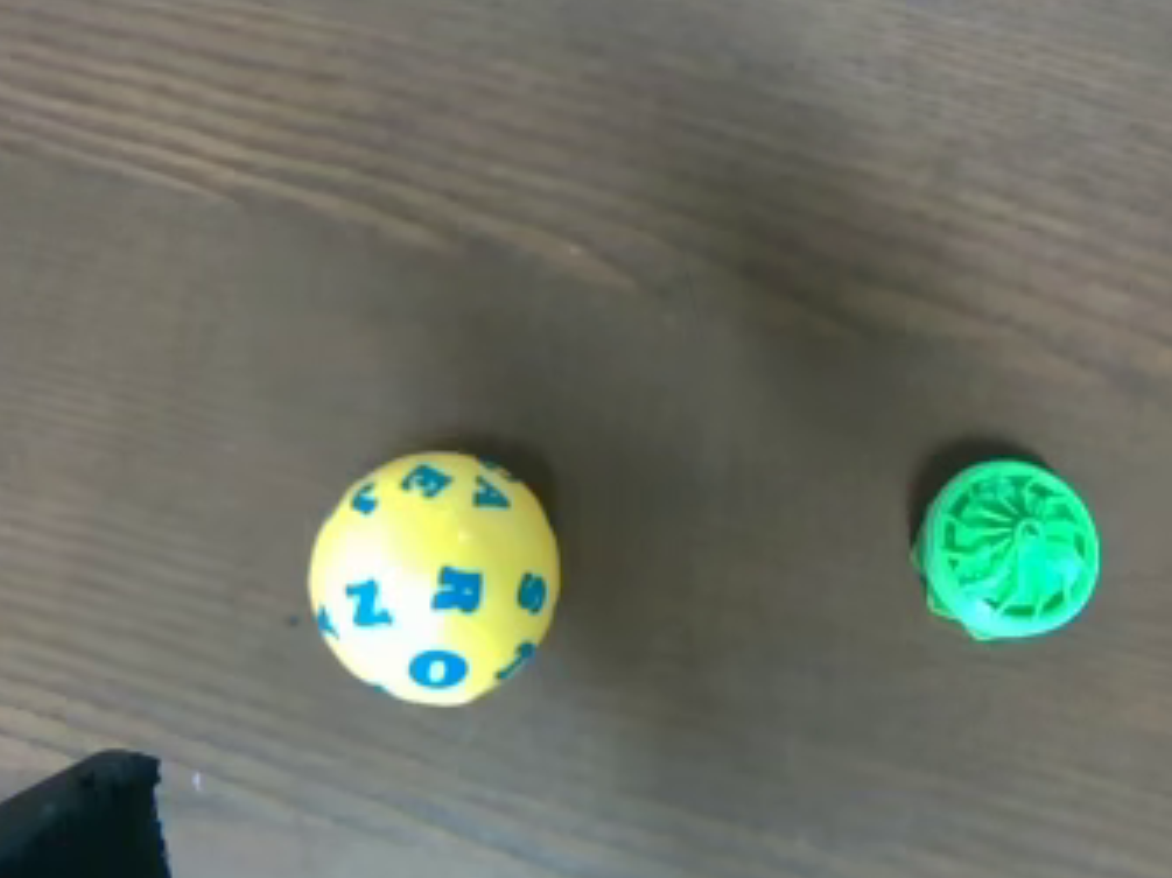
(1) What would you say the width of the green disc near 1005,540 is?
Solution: 51 millimetres
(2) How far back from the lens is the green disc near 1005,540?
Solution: 327 millimetres
